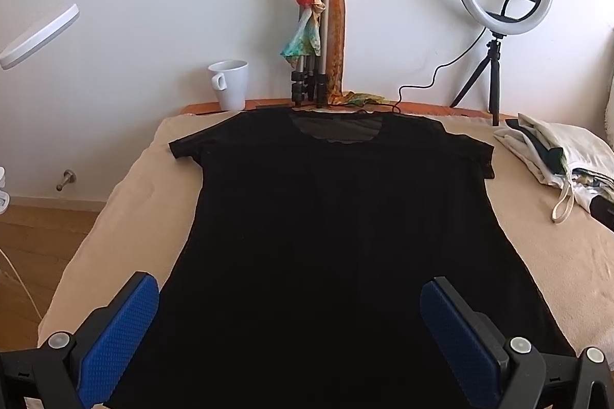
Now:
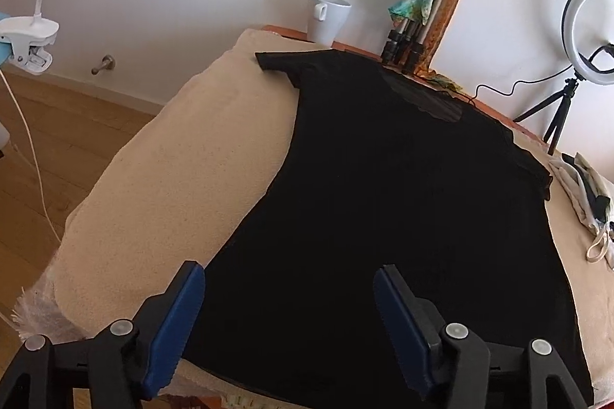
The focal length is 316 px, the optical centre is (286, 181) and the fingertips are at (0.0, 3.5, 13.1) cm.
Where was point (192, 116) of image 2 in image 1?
[117, 222]
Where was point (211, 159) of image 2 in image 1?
[132, 256]
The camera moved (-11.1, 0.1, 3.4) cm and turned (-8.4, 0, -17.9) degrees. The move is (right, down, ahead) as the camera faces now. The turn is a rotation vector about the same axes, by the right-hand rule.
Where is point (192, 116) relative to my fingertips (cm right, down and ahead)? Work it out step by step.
Match in image 1: (117, 222)
Lens distortion: too large to triangulate
Depth by eye ≈ 32.1 cm
Right of the camera ≈ -9.9 cm
Down from the camera ≈ -6.9 cm
From the fingertips = (right, down, depth) - fingertips = (-9.9, -6.9, 32.1) - (0.0, 3.5, 13.1) = (-9.9, -10.4, 19.0) cm
Between the fingers? no
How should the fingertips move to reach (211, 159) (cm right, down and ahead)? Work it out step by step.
Match in image 1: (132, 256)
Lens distortion: too large to triangulate
Depth by eye ≈ 28.3 cm
Right of the camera ≈ -6.9 cm
Down from the camera ≈ -2.0 cm
From the fingertips = (right, down, depth) - fingertips = (-6.9, -2.0, 28.3) - (0.0, 3.5, 13.1) = (-6.9, -5.5, 15.2) cm
Between the fingers? no
